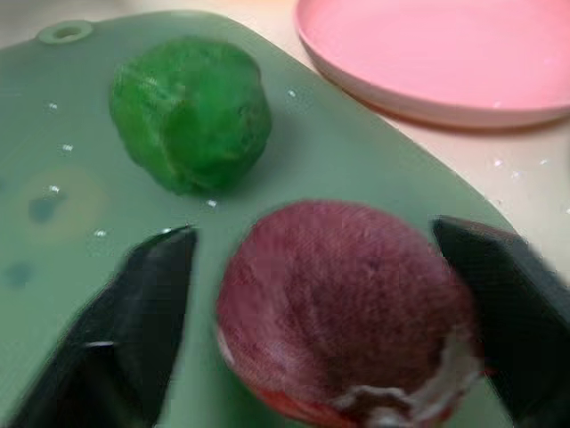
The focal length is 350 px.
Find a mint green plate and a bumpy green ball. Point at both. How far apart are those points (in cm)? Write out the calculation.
Mint green plate: at (331, 149), depth ≈ 16.5 cm
Bumpy green ball: at (191, 113), depth ≈ 11.3 cm
Gap in the image plane ≈ 5.3 cm
Depth gap = 16.5 - 11.3 = 5.2 cm
Total distance = sqrt(gap in the image plane^2 + depth gap^2) = sqrt(5.3^2 + 5.2^2) = 7.4 cm
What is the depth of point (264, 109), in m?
0.128
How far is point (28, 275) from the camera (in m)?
0.128
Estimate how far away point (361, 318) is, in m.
0.071
